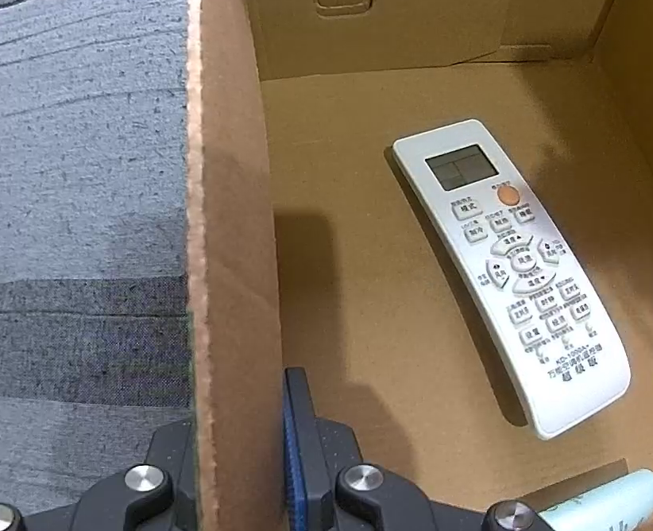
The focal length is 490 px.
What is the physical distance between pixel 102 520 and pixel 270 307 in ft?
0.194

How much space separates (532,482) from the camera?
0.163 meters

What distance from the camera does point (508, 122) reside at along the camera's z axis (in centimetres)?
22.8

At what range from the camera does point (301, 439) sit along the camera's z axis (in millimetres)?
92

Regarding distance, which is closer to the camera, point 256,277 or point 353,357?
point 256,277

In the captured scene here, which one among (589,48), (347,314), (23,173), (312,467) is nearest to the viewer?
(312,467)

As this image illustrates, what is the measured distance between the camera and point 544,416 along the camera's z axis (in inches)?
5.87

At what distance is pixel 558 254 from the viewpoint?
0.577 feet

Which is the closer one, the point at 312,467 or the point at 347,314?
the point at 312,467

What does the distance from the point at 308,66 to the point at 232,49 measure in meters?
0.113

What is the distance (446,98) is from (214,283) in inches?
7.57

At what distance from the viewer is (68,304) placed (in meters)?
0.185

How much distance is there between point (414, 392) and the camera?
0.581 ft

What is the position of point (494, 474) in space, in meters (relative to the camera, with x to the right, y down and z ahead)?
(0.065, 0.077, 0.165)

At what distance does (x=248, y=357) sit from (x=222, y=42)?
80mm

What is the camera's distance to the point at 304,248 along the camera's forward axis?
0.653 feet

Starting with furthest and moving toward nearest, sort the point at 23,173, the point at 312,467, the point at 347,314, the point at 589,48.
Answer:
the point at 589,48
the point at 23,173
the point at 347,314
the point at 312,467

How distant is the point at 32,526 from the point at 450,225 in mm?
165

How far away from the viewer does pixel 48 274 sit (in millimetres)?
190

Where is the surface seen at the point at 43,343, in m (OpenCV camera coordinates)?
(-0.116, 0.033, 0.177)

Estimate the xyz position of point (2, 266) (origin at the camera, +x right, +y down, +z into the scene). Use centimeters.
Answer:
(-14.8, 0.1, 19.0)

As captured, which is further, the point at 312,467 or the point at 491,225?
the point at 491,225

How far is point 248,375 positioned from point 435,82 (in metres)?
0.201
